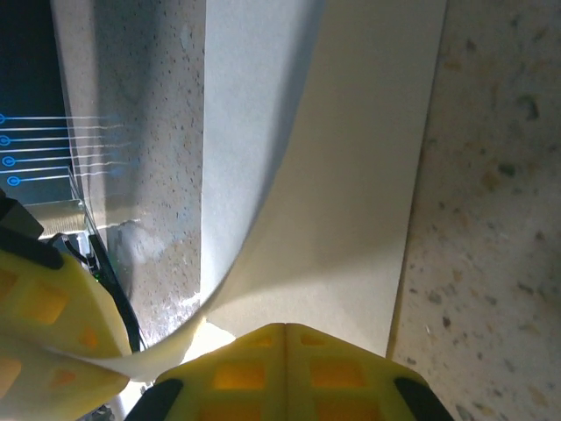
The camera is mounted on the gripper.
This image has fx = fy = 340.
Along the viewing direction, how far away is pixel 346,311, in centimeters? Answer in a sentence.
Looking through the camera, pixel 346,311 is about 10 cm away.
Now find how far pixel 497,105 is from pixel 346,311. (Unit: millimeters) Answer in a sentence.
The distance separating pixel 346,311 and pixel 497,105 is roughly 66 mm.
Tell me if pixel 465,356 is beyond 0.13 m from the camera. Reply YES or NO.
NO
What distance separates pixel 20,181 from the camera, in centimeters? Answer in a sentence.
Along the camera's viewing axis, pixel 20,181 is 61 cm out.
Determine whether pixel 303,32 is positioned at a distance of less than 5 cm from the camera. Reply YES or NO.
NO
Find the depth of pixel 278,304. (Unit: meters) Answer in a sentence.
The depth of pixel 278,304 is 0.13 m.
